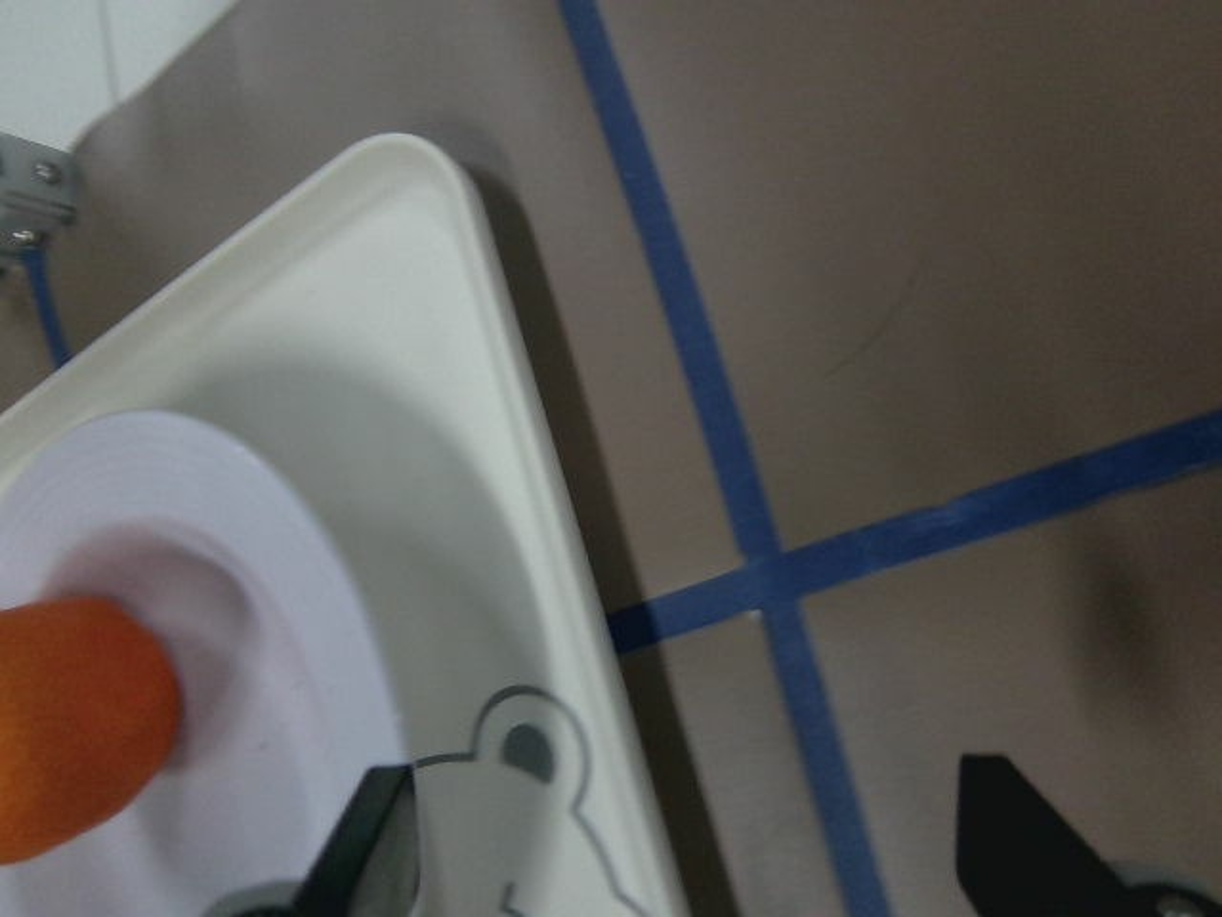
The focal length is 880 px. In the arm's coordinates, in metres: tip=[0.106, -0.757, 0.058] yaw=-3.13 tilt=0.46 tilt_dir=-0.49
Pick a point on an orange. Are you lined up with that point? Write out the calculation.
Orange: at (90, 702)
Where the gripper would land: (754, 733)
Gap right in the picture ≈ -0.180 m
Gap up in the picture ≈ 0.004 m
Picture right, in the arm's axes = (cos(yaw), sin(yaw)) = (cos(-3.13), sin(-3.13)) = (-1.000, -0.012)
Picture up, in the arm's axes = (-sin(yaw), cos(yaw)) = (0.012, -1.000)
Move = gap right × picture right + gap up × picture up = -0.180 × (-1.000, -0.012) + 0.004 × (0.012, -1.000) = (0.180, -0.002) m
Target = tip + move = (0.106, -0.757) + (0.180, -0.002) = (0.286, -0.759) m
Length of the move = √(0.180² + (-0.002)²) = 0.180 m
Lined up (within 0.02 m)? 0.180 ≥ 0.02, so no
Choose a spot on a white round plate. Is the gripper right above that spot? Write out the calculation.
White round plate: at (149, 511)
Where the gripper would land: (754, 733)
Gap right in the picture ≈ -0.169 m
Gap up in the picture ≈ 0.058 m
Picture right, in the arm's axes = (cos(yaw), sin(yaw)) = (cos(-3.13), sin(-3.13)) = (-1.000, -0.012)
Picture up, in the arm's axes = (-sin(yaw), cos(yaw)) = (0.012, -1.000)
Move = gap right × picture right + gap up × picture up = -0.169 × (-1.000, -0.012) + 0.058 × (0.012, -1.000) = (0.170, -0.056) m
Target = tip + move = (0.106, -0.757) + (0.170, -0.056) = (0.276, -0.813) m
Length of the move = √(0.170² + (-0.056)²) = 0.179 m
Lined up (within 0.02 m)? 0.179 ≥ 0.02, so no
